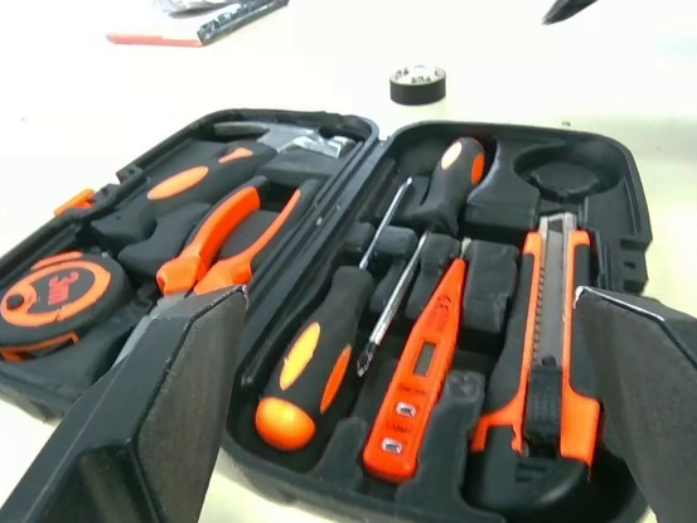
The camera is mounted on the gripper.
Query: How much jaw opening does the tester require, in centimeters? Tell me briefly.
Result: The tester has a width of 1.8 cm.
Query: please estimate depth for the knife
(in centimeters) Tell me briefly.
Result: Seen from the camera, the knife lies at a depth of 18.4 cm.
